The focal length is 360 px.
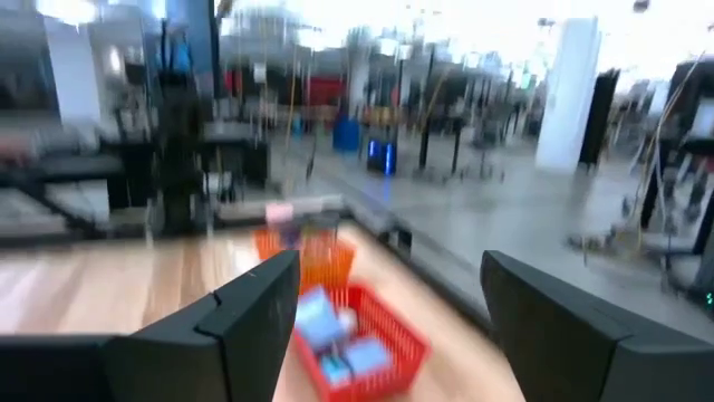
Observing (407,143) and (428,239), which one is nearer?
(428,239)

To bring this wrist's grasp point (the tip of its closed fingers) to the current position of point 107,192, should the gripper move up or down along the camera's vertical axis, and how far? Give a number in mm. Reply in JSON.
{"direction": "up", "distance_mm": 44}

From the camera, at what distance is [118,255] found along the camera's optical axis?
0.618 meters

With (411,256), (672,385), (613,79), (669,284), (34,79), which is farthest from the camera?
(613,79)

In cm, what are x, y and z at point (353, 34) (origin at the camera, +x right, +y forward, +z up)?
(-5.6, 460.2, 213.5)

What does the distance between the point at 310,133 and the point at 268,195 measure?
1.481 metres

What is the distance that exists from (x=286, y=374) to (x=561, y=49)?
18.334 feet

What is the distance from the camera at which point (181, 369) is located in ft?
0.159

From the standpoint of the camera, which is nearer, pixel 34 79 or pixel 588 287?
pixel 588 287

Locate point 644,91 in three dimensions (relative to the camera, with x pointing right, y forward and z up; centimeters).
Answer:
(364.3, 455.1, 140.4)

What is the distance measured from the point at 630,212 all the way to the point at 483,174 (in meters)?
1.825

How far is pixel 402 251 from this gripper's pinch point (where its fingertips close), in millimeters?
575

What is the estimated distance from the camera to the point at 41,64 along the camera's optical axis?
12.467 feet

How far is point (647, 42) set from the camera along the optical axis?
440.5 centimetres

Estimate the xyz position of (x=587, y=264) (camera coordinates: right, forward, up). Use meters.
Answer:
(1.825, 2.851, -0.495)

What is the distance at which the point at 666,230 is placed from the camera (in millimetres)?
3162

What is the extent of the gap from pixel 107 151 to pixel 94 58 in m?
3.702

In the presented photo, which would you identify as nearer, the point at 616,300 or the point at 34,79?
the point at 616,300

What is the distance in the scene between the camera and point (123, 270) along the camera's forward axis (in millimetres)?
565

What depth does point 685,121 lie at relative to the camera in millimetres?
2750

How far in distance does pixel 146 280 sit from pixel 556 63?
5.540 m

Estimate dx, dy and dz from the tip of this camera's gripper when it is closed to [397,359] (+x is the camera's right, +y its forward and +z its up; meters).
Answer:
(0.033, 0.281, -0.151)

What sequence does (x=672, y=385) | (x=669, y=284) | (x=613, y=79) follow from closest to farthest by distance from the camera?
(x=672, y=385), (x=669, y=284), (x=613, y=79)

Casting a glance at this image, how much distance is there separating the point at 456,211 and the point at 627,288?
1695 mm

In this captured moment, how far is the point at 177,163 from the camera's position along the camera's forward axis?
0.669m

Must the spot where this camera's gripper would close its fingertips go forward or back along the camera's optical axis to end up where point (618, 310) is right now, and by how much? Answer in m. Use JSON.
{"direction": "back", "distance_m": 0.041}

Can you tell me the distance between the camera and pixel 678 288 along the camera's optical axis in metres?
2.512
